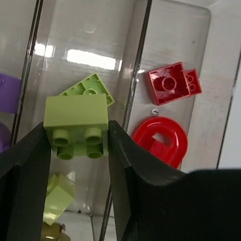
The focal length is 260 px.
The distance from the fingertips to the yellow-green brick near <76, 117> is 2 cm.
